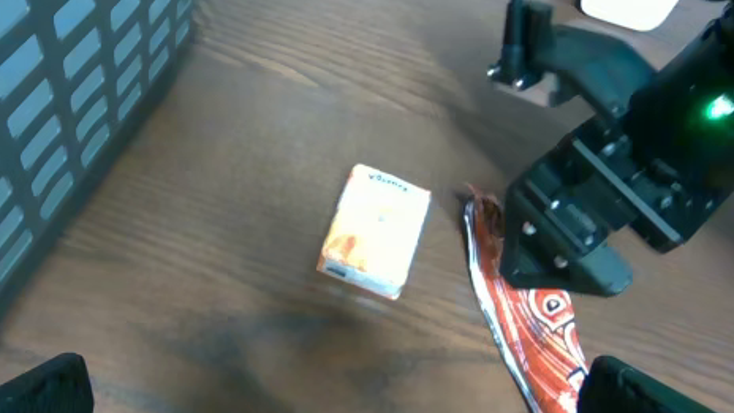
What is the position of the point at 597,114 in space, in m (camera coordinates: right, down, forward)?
(0.105, -0.042, 0.241)

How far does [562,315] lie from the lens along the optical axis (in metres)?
0.318

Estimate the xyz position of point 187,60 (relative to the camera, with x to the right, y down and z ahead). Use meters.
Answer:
(-0.135, -0.109, 0.377)

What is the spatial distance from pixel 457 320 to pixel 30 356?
0.237 metres

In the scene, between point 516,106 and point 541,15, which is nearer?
point 541,15

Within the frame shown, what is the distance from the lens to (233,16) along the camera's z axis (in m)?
0.413

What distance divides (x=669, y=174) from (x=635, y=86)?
0.043 meters

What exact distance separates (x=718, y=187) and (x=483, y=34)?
0.985 ft

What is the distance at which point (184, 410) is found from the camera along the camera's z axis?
10.05 inches

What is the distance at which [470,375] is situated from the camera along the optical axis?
0.999 feet

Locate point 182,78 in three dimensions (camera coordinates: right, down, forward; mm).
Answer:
(-135, -93, 366)

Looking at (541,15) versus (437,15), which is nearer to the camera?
(541,15)

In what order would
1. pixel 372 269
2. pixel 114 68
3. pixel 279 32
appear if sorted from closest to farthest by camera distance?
1. pixel 114 68
2. pixel 372 269
3. pixel 279 32

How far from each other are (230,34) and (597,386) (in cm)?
38.1

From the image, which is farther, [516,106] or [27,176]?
[516,106]

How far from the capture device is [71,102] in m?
0.224

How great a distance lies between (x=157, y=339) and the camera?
0.884 feet

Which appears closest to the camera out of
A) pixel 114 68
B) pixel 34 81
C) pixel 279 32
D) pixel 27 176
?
pixel 34 81

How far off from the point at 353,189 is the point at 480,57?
0.688 ft

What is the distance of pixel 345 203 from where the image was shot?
1.037ft

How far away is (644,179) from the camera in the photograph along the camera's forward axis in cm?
22.9

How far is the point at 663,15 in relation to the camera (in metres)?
0.515

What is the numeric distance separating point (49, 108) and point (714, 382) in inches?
16.22
